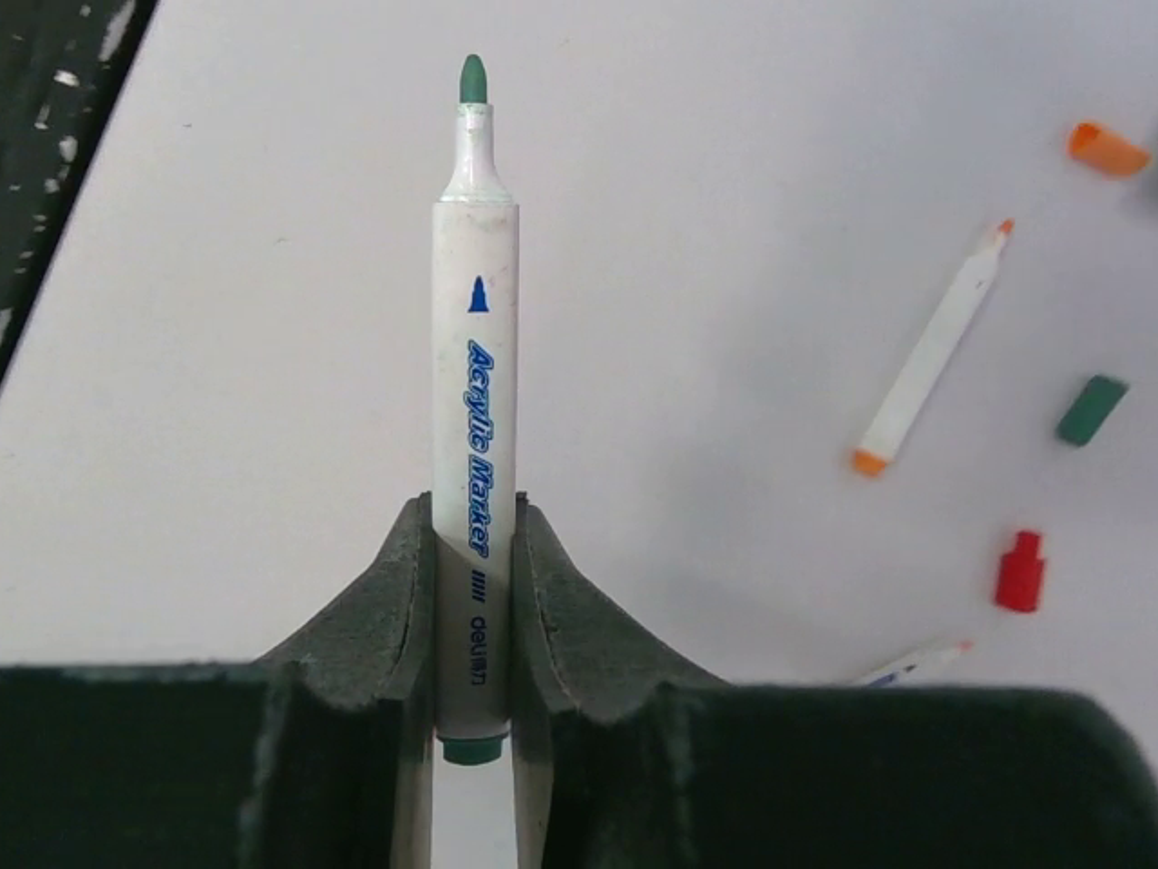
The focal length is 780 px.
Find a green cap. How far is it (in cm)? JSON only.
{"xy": [471, 752], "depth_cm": 11.8}
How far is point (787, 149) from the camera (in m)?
0.269
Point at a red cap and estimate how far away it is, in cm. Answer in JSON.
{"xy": [1019, 580], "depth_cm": 32.2}
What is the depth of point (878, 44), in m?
0.273
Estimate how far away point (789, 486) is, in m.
0.291
